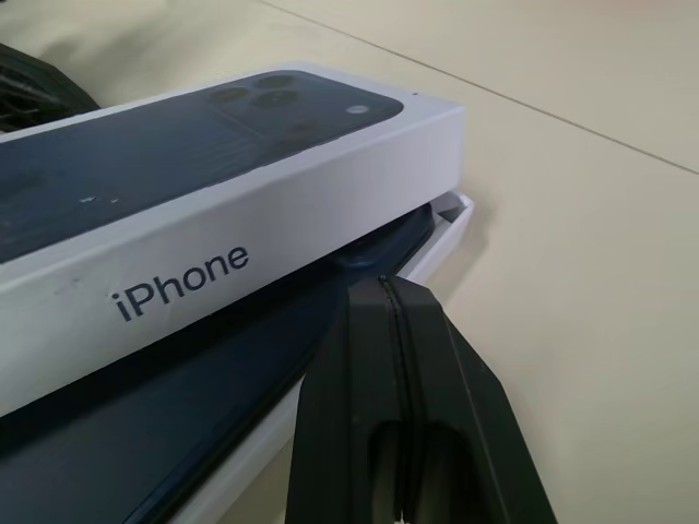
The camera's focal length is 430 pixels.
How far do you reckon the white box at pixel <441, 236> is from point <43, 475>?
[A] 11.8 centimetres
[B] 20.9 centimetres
[A] 11.8 centimetres
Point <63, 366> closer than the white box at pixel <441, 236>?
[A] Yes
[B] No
[A] Yes
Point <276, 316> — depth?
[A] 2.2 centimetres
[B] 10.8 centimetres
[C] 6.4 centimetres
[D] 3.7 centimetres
[B] 10.8 centimetres
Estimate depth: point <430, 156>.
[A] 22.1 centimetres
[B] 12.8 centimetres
[B] 12.8 centimetres
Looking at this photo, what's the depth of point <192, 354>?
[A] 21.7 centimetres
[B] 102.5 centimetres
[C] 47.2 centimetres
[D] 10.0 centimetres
[D] 10.0 centimetres
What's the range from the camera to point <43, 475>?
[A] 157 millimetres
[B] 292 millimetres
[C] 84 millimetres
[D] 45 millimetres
[C] 84 millimetres
